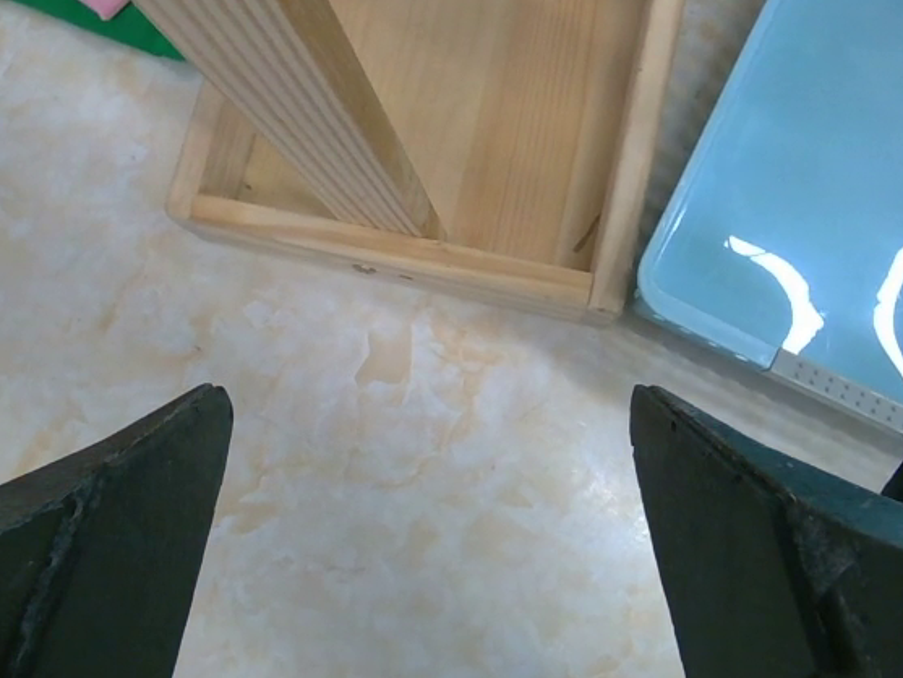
[request] Going 0.099 metres along the direction the fingers point: short of the wooden stand at (376, 242) still? Return a boolean.
[reply] true
[request] Going 0.13 metres along the direction the fingers point: short of the basket at (717, 339) still? Return a boolean.
[reply] false
[request] The basket at (717, 339) - right of the hand or not? Return a boolean.
[reply] true
[request] The wooden stand at (376, 242) left of the gripper? Return a boolean.
[reply] true
